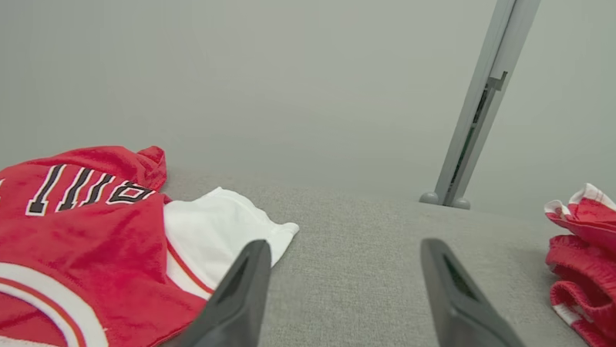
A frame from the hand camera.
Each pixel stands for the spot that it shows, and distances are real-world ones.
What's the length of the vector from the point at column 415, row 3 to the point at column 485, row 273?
0.512 metres.

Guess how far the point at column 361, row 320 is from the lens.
0.248 metres.

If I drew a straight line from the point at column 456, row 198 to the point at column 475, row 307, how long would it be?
0.789 metres.

